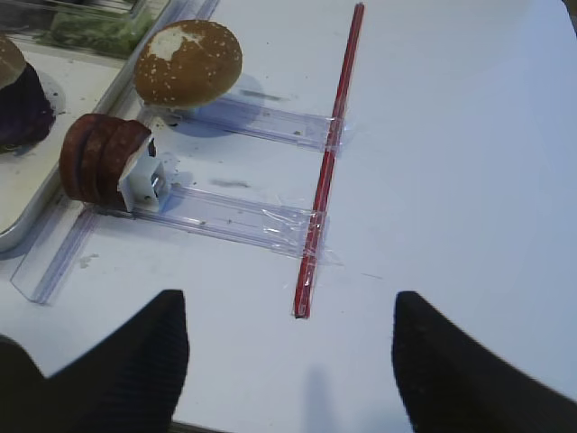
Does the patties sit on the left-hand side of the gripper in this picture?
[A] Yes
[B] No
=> [A] Yes
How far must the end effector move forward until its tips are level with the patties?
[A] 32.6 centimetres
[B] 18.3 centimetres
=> [B] 18.3 centimetres
